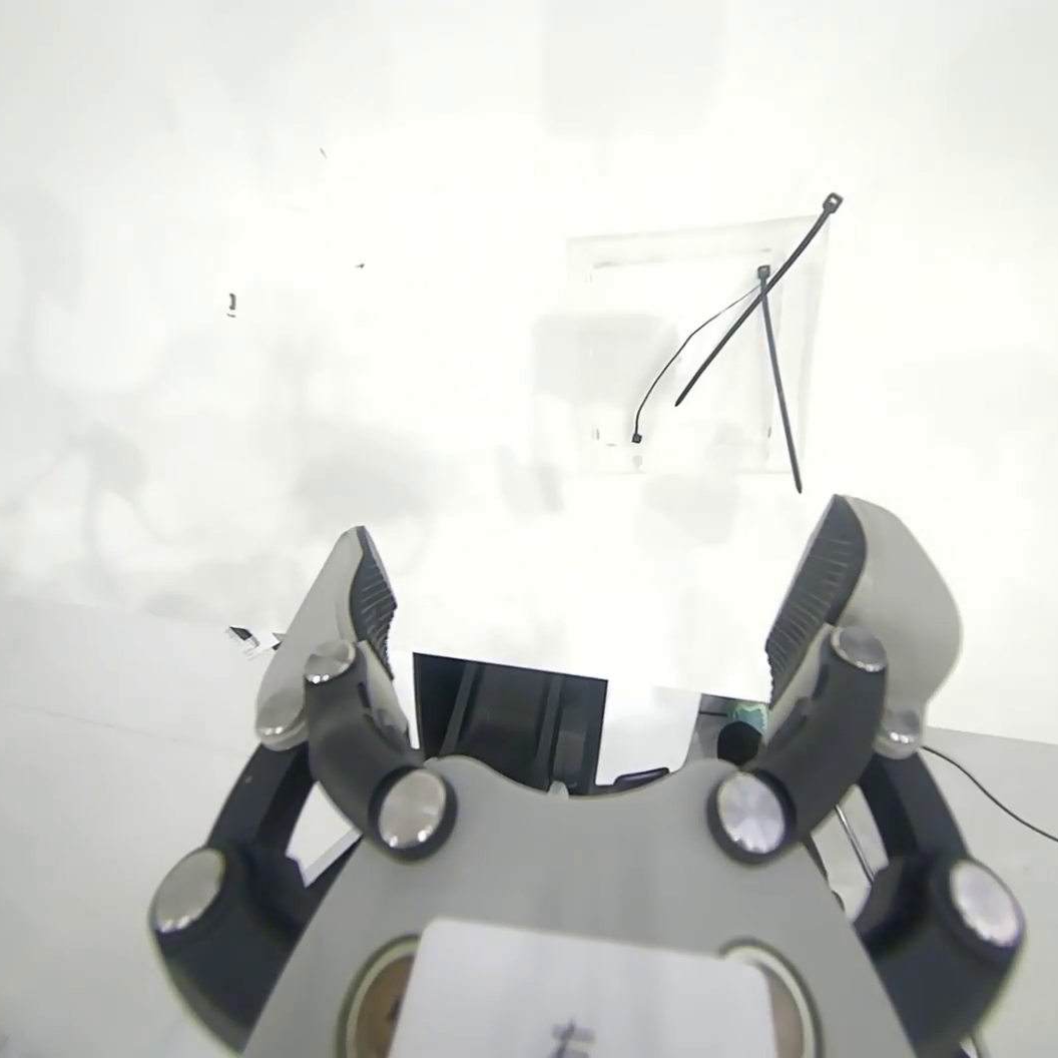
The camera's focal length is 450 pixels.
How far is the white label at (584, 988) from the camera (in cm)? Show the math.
Real size: about 3.7 cm
Edges: (408, 988), (766, 988)
Size in the image = 766 - 408 = 358 px
Depth = focal length * real size / size in the image = 450 * 3.7 / 358 = 4.7 cm
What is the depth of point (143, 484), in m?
0.284
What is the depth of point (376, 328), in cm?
23.0
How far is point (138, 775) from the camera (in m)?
1.495
